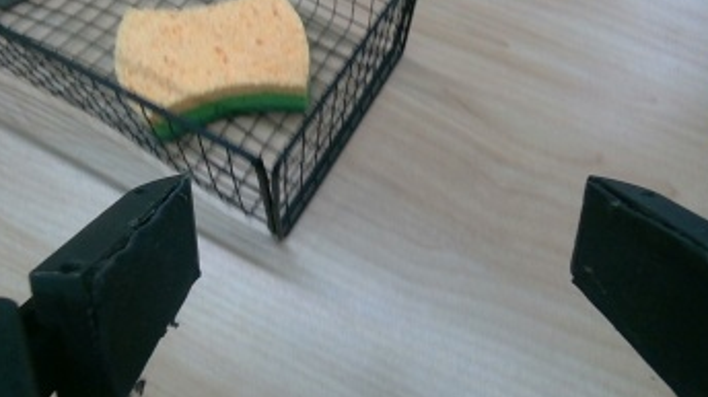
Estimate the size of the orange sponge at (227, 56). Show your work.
Actual size ≈ 9.9 cm
Edge pixels: (115, 71), (307, 46)
Size in the image = √((307 - 115)² + (71 - 46)²) = 194 px
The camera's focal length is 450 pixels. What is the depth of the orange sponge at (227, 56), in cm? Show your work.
Distance from the camera = focal length · actual size / size in the image = 450 · 9.9 / 194 = 23.0 cm
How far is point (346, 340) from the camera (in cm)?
19.8
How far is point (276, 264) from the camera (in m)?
0.213
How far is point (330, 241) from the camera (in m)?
0.220
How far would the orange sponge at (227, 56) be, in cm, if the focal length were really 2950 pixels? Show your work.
Distance from the camera = focal length · actual size / size in the image = 2950 · 9.9 / 194 = 150.5 cm
